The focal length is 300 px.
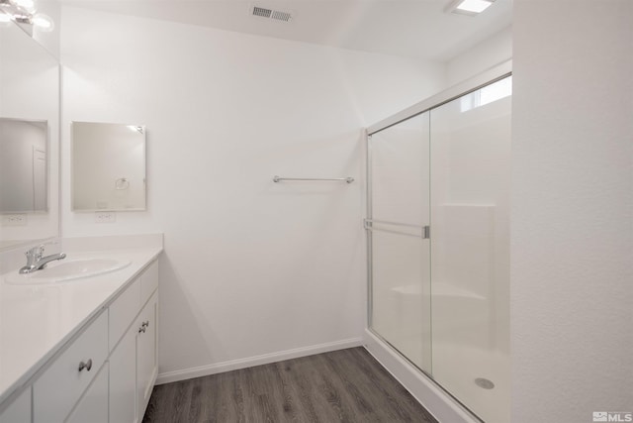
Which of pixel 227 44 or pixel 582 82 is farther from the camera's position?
pixel 227 44

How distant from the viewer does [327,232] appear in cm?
236

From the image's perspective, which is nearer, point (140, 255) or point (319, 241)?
point (140, 255)

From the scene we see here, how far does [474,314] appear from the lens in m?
1.59

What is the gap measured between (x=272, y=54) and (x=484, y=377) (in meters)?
2.45

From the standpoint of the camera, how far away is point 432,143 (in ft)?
5.74

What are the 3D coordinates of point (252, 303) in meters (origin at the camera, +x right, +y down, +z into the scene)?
(-0.47, 0.68, 2.18)

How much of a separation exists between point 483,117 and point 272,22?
1.49 m

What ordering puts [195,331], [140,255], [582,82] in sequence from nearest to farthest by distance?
[582,82] < [140,255] < [195,331]

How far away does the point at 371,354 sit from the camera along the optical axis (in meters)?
2.32

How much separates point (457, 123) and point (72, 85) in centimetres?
228

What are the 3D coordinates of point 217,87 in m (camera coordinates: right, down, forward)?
(-0.70, -0.87, 2.07)

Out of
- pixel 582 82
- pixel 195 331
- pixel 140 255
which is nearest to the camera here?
pixel 582 82

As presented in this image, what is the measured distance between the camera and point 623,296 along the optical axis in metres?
0.61

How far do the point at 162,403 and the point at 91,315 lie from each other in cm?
124

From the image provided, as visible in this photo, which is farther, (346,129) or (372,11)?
(346,129)

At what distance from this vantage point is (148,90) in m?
1.93

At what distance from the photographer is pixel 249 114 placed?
215 cm

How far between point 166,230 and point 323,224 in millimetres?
1124

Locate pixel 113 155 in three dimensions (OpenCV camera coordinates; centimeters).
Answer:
(-128, -35, 186)

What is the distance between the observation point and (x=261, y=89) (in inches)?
85.5

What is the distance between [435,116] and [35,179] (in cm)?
223

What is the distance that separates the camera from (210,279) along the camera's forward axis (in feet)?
6.84
